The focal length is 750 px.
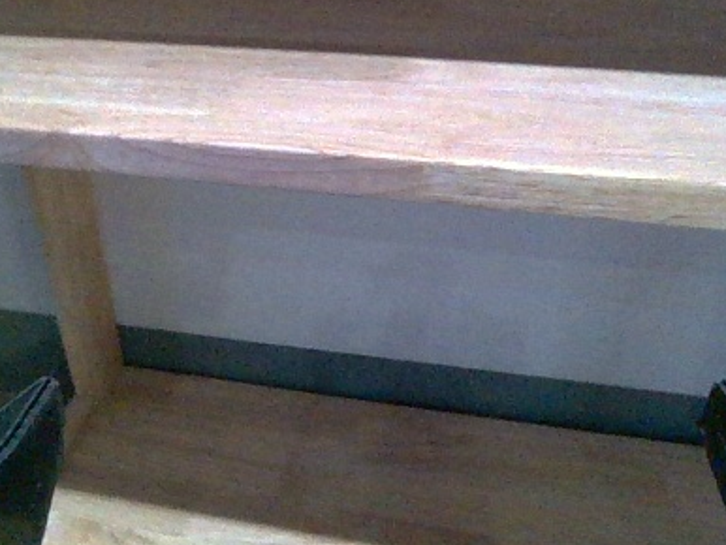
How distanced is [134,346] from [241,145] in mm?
547

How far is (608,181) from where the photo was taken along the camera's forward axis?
25.4 centimetres

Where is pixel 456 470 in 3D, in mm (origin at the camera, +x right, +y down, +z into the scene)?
(81, 175, 675)

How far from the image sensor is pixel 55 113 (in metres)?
0.29

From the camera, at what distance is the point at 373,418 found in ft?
2.38

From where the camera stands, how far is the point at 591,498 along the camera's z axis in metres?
0.65

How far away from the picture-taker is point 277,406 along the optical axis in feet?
2.41

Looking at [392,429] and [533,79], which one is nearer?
[533,79]

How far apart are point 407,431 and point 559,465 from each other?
13.8 centimetres

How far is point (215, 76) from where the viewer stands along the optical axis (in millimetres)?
331

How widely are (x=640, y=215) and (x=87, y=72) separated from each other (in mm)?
244

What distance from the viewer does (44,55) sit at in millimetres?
354

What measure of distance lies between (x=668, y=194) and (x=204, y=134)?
0.17m

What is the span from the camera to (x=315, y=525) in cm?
62.4

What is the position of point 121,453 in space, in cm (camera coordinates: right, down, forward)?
(-22.2, 16.6, 68.0)

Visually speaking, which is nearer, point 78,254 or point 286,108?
point 286,108

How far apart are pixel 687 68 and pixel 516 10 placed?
0.11 metres

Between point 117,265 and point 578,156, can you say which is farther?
point 117,265

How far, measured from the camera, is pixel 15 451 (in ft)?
0.28

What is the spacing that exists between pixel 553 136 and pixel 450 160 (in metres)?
0.04

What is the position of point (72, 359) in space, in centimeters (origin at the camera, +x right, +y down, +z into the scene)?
(-27.5, 8.3, 69.6)
